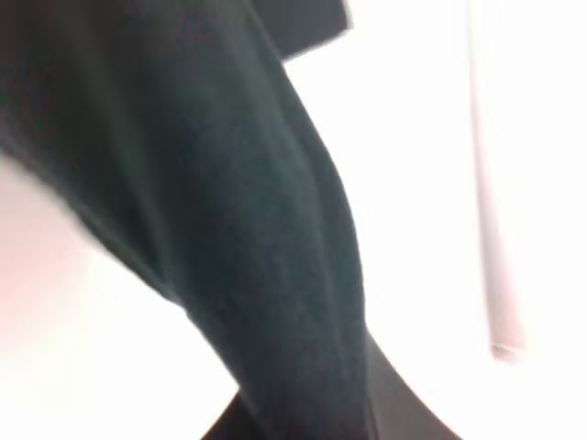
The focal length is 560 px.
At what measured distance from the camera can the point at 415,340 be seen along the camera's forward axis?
482mm

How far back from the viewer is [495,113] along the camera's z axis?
0.48 meters

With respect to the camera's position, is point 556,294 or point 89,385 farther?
point 556,294

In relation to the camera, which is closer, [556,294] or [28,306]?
[28,306]

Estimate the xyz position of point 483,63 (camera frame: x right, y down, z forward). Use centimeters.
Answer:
(15.5, -12.9, 46.4)

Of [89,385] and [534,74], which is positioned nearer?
[89,385]

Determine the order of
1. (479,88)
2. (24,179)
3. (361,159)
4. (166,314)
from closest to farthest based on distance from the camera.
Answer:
(24,179) < (166,314) < (361,159) < (479,88)

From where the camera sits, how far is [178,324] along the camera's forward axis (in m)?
0.32

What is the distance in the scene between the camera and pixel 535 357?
0.58m

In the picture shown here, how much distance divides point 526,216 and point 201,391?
33.2 centimetres

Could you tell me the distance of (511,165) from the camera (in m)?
0.49

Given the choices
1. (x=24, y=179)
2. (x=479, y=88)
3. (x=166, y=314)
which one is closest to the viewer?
(x=24, y=179)

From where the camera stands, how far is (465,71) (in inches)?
18.30

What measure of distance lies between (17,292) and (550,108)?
0.40 meters

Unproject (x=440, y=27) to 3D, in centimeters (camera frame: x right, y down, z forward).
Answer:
(11.2, -14.9, 43.4)

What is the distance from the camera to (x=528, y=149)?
1.555 feet

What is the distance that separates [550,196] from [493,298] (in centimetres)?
12.4

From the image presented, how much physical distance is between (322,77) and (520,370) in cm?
41.0

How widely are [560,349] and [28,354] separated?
1.589ft

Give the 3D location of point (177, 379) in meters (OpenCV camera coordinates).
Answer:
(-0.068, 0.092, 0.324)

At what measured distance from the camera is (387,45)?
1.317ft

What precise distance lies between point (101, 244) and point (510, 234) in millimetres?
389

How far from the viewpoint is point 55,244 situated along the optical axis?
0.867 feet
